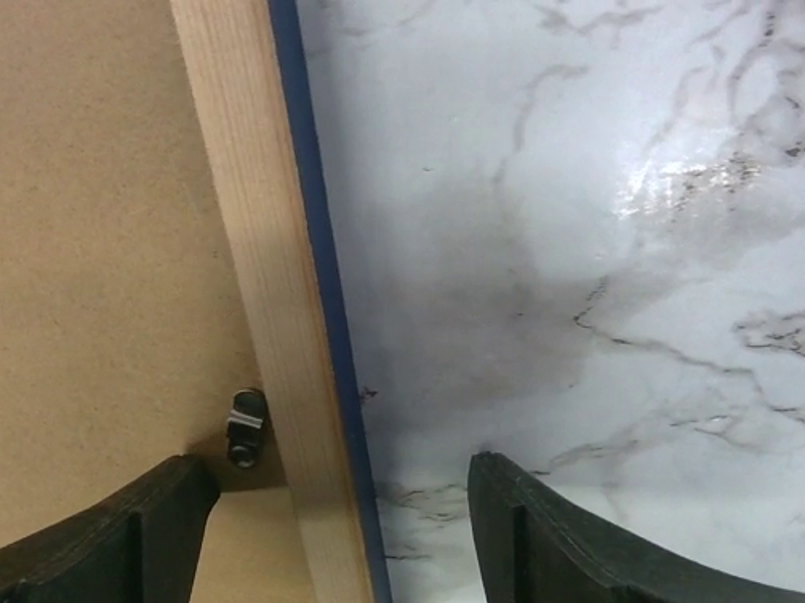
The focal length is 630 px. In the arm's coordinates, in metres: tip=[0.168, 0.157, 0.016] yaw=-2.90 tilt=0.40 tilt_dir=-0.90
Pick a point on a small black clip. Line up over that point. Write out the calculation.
Small black clip: pixel (250, 415)
Where the gripper would land: (337, 470)
Gap right in the image ~ -0.019 m
Gap up in the image ~ 0.014 m
Image right, in the arm's axes = (cos(yaw), sin(yaw)) = (cos(-2.90), sin(-2.90)) = (-0.971, -0.239)
Image up, in the arm's axes = (-sin(yaw), cos(yaw)) = (0.239, -0.971)
Move = gap right * image right + gap up * image up = -0.019 * (-0.971, -0.239) + 0.014 * (0.239, -0.971) = (0.022, -0.009) m
Goal = tip + move = (0.168, 0.157) + (0.022, -0.009) = (0.190, 0.148) m
Length of the move = sqrt(0.022**2 + (-0.009)**2) = 0.024 m
Already lined up (within 0.02 m)? 0.024 >= 0.02, so no
